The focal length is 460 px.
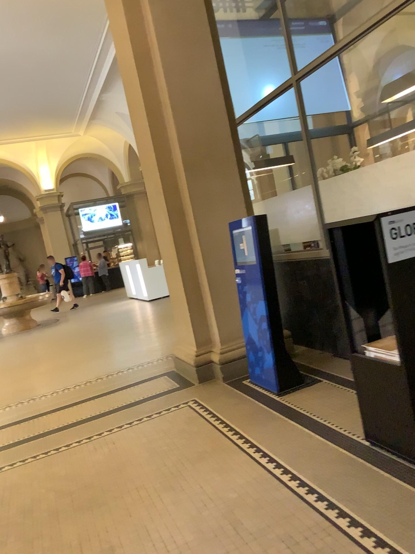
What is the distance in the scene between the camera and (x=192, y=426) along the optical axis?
3.28 meters

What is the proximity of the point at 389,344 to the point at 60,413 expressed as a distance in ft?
10.2

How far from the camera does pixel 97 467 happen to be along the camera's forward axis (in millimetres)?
2953

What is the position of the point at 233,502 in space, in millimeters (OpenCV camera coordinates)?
(124, 1117, 2258)

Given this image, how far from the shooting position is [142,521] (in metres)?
2.26

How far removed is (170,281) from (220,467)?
2.21 meters

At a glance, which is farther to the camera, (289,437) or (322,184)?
(322,184)

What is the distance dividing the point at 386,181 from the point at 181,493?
248 centimetres

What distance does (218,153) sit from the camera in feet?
14.1

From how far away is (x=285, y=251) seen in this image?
15.5 ft

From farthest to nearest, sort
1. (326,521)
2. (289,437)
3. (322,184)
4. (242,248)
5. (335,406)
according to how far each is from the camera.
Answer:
1. (322,184)
2. (242,248)
3. (335,406)
4. (289,437)
5. (326,521)

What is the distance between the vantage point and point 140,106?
14.4 ft

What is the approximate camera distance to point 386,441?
2393 millimetres

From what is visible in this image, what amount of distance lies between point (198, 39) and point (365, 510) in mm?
3957

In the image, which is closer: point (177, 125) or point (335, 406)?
point (335, 406)

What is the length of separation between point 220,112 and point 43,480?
133 inches

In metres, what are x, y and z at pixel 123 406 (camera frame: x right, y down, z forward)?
(-0.75, 1.16, 4.03)

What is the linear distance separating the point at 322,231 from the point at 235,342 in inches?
49.7

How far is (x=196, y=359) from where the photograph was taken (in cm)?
441

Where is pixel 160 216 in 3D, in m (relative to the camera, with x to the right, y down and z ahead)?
(-0.47, -0.57, 4.44)

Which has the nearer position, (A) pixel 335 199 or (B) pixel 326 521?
(B) pixel 326 521

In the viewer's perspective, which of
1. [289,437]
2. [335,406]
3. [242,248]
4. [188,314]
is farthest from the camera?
[188,314]

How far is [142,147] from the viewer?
4383 millimetres
